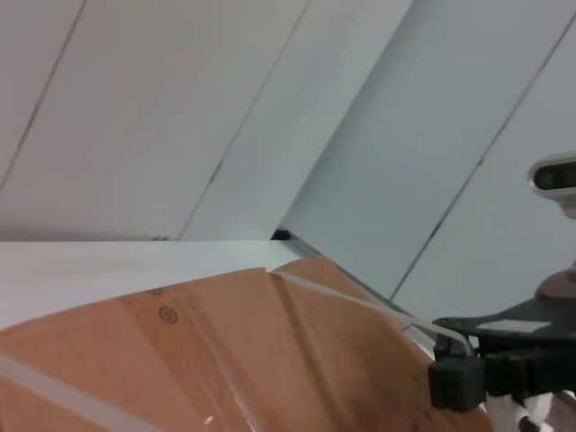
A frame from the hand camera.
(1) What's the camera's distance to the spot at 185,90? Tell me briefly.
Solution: Depth: 0.87 metres.
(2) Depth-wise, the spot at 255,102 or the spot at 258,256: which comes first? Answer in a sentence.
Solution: It looks like the spot at 255,102 is nearer.
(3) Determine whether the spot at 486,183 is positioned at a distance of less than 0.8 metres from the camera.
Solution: no
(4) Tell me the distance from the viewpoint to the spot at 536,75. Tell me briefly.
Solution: Depth: 1.17 metres.
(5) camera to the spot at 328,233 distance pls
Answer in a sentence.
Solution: It's 1.39 metres away.
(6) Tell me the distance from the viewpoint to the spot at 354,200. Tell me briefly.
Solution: 1.36 metres, roughly.
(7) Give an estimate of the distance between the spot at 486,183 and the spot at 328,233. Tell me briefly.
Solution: 0.39 metres or so.
